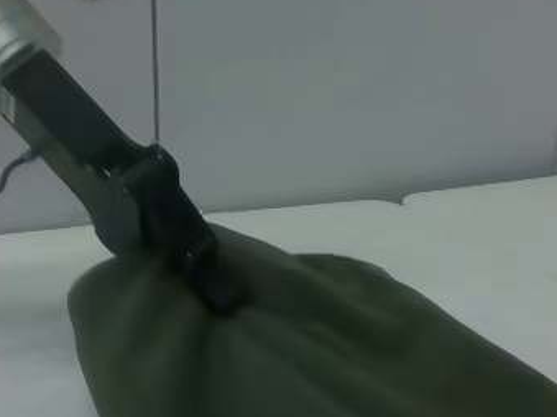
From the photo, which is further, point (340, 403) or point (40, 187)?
point (40, 187)

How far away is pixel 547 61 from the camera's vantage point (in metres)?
0.928

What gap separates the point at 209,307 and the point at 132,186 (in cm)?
8.6

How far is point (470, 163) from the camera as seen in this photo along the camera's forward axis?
0.928m

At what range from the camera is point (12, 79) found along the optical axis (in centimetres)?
48.4

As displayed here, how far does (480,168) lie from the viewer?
93.4cm

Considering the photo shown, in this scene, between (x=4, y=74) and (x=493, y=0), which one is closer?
(x=4, y=74)

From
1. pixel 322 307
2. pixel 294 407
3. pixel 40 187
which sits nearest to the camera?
pixel 294 407

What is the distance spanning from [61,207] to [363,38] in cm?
28.9

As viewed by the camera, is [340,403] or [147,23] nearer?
[340,403]

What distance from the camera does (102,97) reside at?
30.46 inches

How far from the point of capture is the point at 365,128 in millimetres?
873

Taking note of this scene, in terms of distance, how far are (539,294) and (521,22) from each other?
341 mm

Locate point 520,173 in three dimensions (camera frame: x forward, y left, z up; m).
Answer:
(0.956, -0.228, 0.033)

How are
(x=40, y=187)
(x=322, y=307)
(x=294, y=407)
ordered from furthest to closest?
(x=40, y=187) > (x=322, y=307) > (x=294, y=407)

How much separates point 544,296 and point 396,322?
15.6 centimetres

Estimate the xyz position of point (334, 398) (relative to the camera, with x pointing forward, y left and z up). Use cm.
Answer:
(46.6, -2.6, -8.9)

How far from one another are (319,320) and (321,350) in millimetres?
34

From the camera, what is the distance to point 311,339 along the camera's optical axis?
0.522 m

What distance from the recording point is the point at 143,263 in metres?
0.544

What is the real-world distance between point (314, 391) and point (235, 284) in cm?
9.9

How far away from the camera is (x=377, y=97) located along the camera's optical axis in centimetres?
86.9

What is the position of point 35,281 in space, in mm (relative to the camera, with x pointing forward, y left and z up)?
(664, 164, -49)
